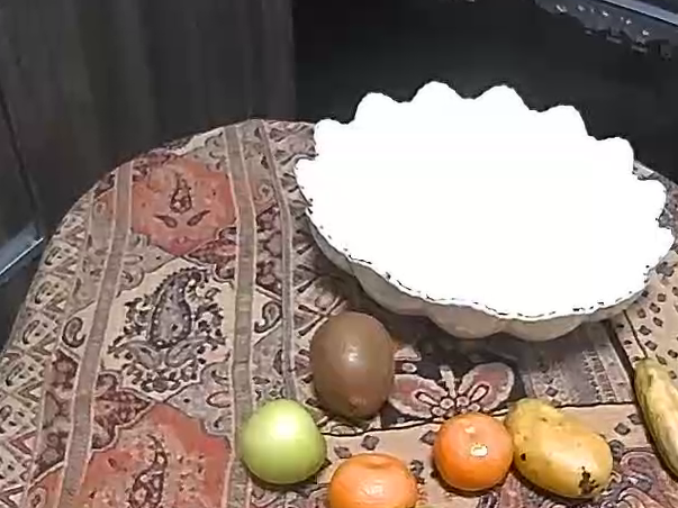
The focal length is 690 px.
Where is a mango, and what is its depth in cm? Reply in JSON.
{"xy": [561, 448], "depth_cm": 36.9}
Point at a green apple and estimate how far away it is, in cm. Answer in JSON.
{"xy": [282, 440], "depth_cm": 37.7}
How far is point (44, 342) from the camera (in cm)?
48.1
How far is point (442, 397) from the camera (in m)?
0.440
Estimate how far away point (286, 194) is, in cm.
59.1
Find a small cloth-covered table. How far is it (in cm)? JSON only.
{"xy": [139, 477], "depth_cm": 39.3}
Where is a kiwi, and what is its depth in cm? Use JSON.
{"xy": [353, 364], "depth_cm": 40.3}
